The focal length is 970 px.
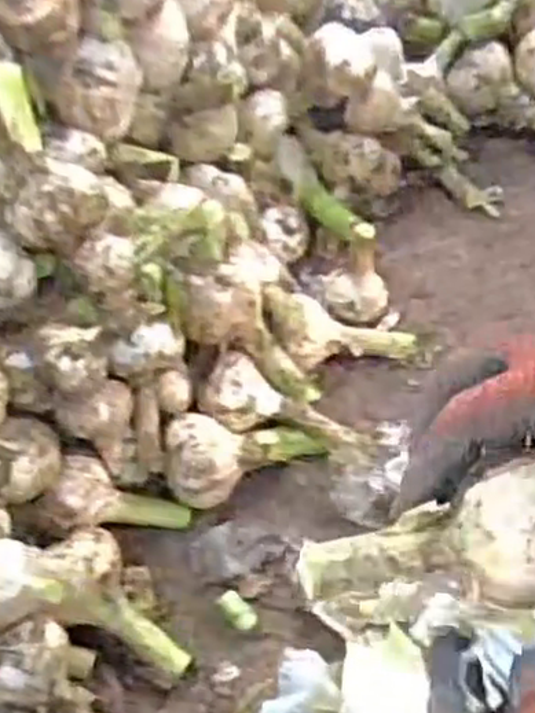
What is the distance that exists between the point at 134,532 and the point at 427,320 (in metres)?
0.254

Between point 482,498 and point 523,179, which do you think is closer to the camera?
point 482,498

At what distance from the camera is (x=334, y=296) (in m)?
0.686

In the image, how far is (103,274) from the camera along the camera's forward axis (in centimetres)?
57.5

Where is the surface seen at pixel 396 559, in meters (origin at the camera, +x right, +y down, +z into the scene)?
(0.041, 0.065, 0.302)

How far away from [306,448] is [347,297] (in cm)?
11.5

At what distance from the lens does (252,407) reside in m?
0.633

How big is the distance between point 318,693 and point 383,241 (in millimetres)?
353

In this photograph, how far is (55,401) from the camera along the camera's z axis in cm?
57.7

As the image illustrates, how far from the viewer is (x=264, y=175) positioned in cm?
72.4

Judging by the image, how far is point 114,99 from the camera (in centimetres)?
60.5

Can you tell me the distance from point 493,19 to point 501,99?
2.37 inches

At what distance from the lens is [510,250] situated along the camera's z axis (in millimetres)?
731

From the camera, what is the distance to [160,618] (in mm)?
598

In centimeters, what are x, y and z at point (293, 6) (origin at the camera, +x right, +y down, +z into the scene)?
(2.3, -25.3, 75.0)

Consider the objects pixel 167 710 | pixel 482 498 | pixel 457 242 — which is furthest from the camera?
pixel 457 242

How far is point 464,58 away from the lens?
0.791 m

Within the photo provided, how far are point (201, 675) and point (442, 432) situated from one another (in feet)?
1.047

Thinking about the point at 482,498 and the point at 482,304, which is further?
the point at 482,304

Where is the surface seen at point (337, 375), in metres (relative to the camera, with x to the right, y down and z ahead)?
(0.049, 0.015, 0.668)

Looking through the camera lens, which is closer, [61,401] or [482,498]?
[482,498]

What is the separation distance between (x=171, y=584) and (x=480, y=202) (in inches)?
15.10

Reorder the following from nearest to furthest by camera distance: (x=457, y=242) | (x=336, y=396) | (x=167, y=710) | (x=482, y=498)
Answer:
(x=482, y=498), (x=167, y=710), (x=336, y=396), (x=457, y=242)
